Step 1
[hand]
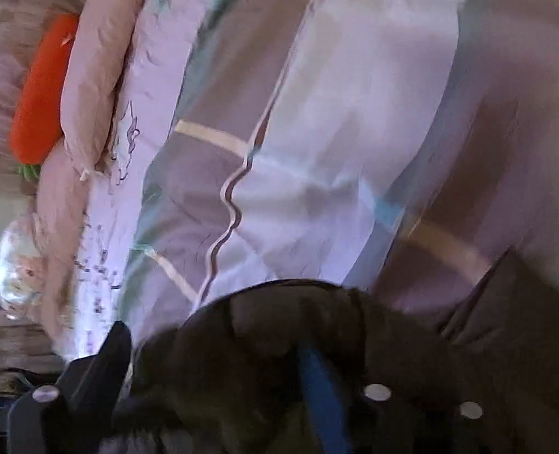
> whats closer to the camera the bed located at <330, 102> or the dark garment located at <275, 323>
The dark garment.
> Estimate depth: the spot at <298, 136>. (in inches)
About 10.5 in.
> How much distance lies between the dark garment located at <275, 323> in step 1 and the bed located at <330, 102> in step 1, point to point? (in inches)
About 7.4 in.
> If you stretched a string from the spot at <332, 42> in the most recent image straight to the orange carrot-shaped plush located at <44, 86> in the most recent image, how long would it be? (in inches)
About 33.7 in.
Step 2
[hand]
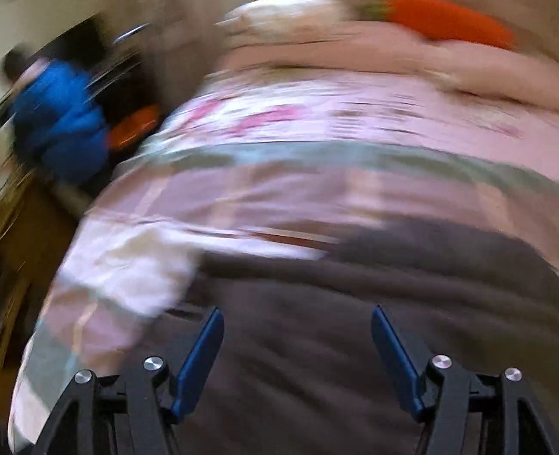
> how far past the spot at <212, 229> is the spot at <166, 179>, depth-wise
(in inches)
About 4.6 in.
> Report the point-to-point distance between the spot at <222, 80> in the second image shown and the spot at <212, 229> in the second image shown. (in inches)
About 23.7 in.
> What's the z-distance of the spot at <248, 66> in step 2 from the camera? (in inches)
About 28.5 in.
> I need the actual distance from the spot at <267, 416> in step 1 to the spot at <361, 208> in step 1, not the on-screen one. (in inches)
About 5.9 in.
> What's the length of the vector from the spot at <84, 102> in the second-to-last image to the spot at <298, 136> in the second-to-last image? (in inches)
About 22.8 in.
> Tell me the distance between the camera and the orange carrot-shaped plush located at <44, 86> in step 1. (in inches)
About 27.8 in.
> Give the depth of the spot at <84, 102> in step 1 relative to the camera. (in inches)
About 23.9 in.
